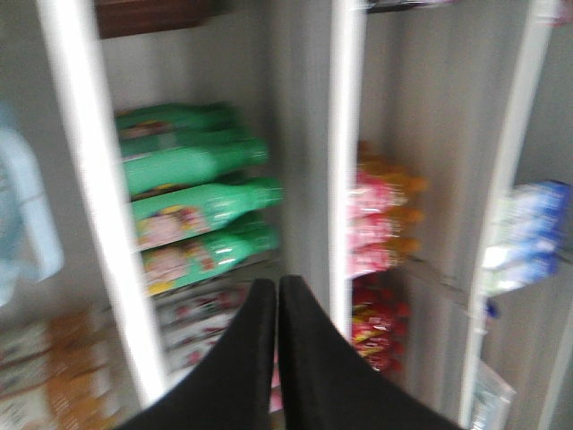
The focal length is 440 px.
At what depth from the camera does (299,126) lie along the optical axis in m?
0.588

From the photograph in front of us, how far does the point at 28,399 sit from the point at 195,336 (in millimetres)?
301

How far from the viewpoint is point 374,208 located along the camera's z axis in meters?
0.707

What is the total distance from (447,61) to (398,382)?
75.4cm

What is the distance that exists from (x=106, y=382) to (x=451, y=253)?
672mm

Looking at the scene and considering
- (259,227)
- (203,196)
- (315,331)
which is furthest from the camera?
(259,227)

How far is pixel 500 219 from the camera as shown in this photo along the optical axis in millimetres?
767

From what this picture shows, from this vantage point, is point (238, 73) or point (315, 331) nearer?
point (315, 331)

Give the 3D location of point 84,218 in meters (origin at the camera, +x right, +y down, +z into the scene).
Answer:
(-0.378, 0.039, 0.876)

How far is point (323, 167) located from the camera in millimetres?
581

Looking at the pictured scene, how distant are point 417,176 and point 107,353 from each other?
2.151ft

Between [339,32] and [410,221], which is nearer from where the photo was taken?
[339,32]

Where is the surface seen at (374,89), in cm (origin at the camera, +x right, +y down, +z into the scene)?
(21.6, -23.9, 96.6)

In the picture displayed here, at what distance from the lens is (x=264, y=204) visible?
2.071 ft

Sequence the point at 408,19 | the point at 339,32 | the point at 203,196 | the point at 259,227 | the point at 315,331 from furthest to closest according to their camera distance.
1. the point at 408,19
2. the point at 259,227
3. the point at 203,196
4. the point at 339,32
5. the point at 315,331

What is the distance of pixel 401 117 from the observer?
91.6cm

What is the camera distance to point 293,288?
0.368 ft

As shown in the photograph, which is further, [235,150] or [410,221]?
[410,221]

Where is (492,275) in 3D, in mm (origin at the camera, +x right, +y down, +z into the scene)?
(400, 142, 821)

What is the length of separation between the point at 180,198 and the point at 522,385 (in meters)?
0.910

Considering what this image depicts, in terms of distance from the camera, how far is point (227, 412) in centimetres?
6.1

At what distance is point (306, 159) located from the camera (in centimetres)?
60.2

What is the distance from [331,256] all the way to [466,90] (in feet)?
1.212
